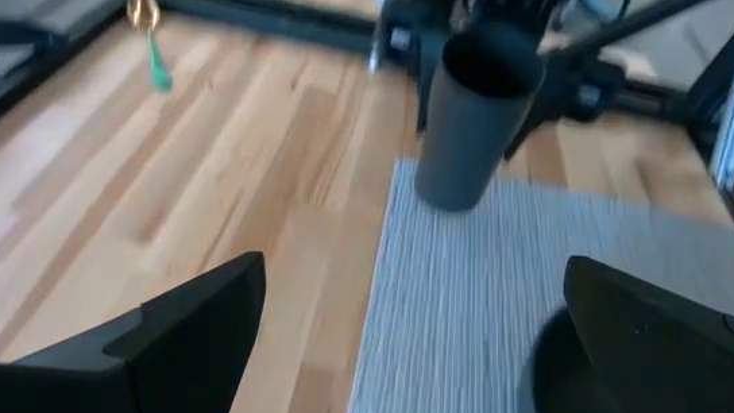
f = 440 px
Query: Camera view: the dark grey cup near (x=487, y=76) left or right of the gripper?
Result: right
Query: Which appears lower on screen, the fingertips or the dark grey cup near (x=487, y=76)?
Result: the fingertips
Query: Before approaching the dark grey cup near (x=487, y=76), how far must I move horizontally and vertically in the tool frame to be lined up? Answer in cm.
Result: right: 7.2 centimeters, up: 3.1 centimeters
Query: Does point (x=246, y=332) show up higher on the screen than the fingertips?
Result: no
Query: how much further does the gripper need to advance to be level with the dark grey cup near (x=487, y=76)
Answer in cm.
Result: roughly 27.0 centimeters
